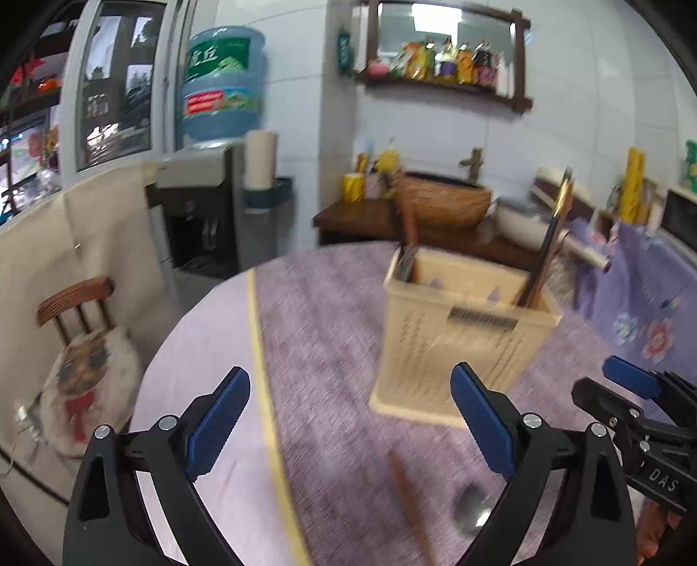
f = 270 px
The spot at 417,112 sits ninety-four centimetres from the camera.
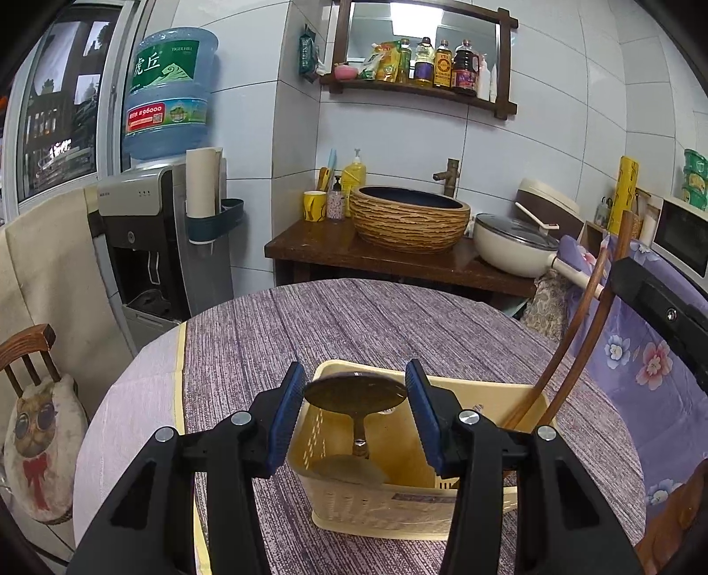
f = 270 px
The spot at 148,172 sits forty-five centimetres from the camera.
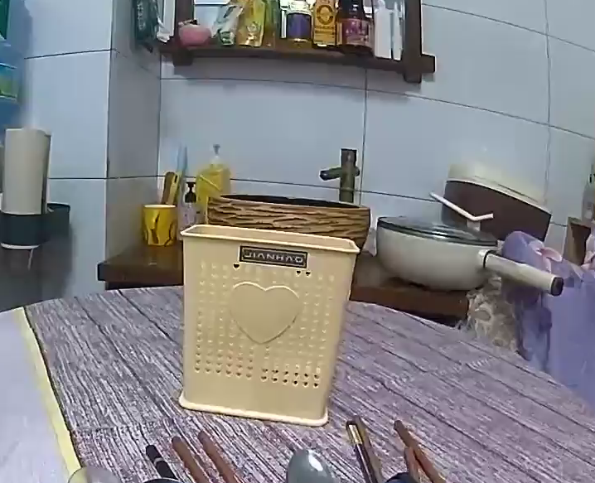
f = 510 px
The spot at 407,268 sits one hundred six centimetres from the camera.
